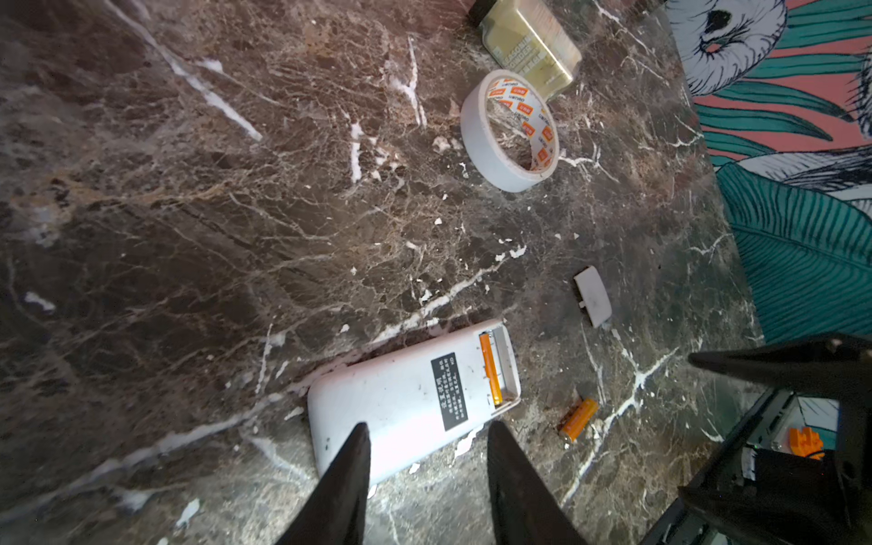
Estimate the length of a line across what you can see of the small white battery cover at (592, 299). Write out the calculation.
Physical size ≈ 5.0 cm
Endpoints: (582, 271), (602, 324)
Apparent size = √((602 - 582)² + (324 - 271)²) = 57 px
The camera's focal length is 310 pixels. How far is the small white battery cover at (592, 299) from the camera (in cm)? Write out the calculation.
Depth = focal length · physical size / apparent size = 310 · 5.0 / 57 = 27.2 cm
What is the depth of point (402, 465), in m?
0.157
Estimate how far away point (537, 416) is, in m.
0.232
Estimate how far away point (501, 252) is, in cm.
24.5
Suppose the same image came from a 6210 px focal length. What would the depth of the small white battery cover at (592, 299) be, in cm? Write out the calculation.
Depth = focal length · physical size / apparent size = 6210 · 5.0 / 57 = 544.7 cm
